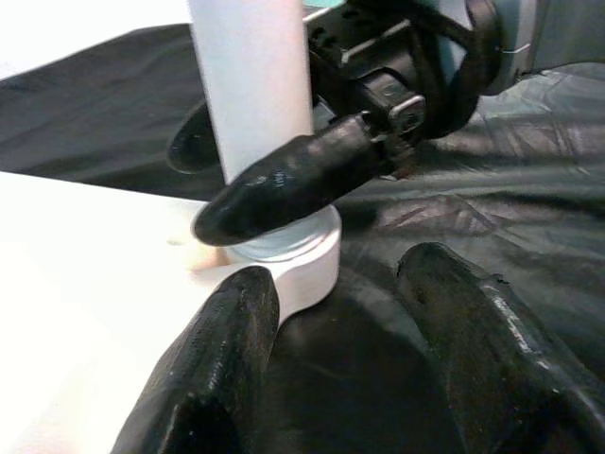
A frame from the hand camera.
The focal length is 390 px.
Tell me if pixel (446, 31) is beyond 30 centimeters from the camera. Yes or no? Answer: No.
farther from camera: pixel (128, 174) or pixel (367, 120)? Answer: Pixel (128, 174) is farther.
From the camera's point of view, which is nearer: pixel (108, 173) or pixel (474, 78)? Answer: Looks like pixel (474, 78).
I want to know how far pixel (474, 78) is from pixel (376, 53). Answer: Just about 3.3 centimeters.
